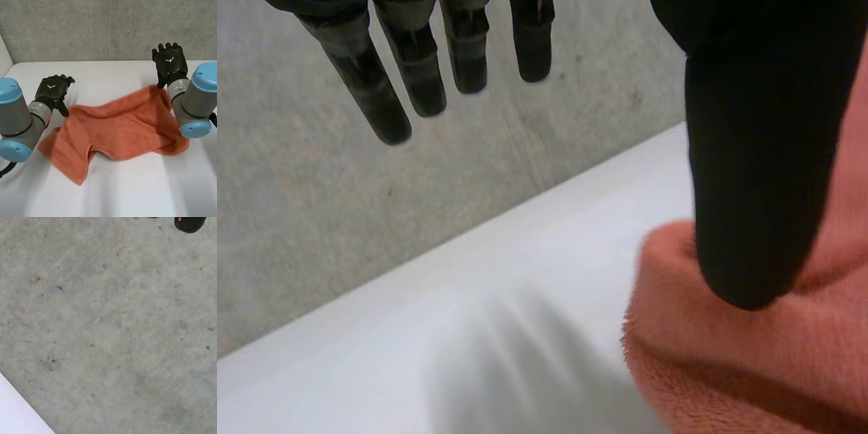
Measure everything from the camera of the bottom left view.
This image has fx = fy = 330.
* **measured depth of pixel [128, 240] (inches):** 20.6
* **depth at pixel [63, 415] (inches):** 20.9
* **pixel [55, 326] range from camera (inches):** 20.8
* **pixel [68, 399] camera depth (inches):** 20.9
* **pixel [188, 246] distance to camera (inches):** 20.5
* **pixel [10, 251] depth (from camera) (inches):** 20.8
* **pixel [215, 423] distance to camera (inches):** 20.8
